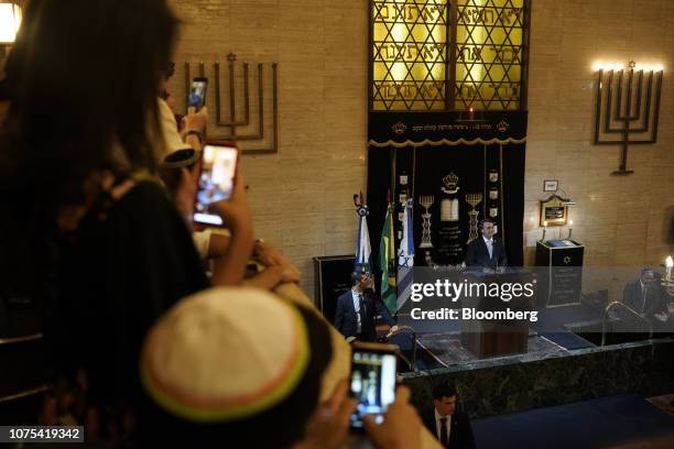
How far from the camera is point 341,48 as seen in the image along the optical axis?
7.23 metres

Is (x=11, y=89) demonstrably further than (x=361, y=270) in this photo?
No

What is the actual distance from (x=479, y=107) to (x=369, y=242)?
2.41 meters

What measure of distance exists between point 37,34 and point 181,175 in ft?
1.99

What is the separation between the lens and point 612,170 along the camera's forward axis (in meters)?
8.58

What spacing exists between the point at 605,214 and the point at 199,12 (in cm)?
623

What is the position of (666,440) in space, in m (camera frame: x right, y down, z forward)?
(2.85, 1.87, 5.11)

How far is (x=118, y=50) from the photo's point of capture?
86cm

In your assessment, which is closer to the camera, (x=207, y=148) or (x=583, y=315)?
(x=207, y=148)

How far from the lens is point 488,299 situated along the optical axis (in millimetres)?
6840

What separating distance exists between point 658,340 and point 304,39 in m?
5.06

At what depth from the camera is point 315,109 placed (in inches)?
287

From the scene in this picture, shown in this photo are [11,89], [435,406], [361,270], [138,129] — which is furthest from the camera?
[361,270]

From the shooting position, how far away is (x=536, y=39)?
310 inches

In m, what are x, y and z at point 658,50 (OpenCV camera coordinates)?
(4.62, -2.51, 8.51)

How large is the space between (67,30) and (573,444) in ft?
17.4

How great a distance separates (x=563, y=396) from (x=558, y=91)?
433 cm

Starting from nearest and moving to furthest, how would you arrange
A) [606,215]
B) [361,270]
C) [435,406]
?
[435,406] < [361,270] < [606,215]

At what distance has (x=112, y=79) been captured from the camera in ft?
2.84

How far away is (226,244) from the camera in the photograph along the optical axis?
1.49 m

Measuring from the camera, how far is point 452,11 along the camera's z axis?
746 centimetres

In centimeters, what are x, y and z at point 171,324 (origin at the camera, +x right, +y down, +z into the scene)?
(-21, 12, 74)

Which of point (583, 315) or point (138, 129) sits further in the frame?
point (583, 315)
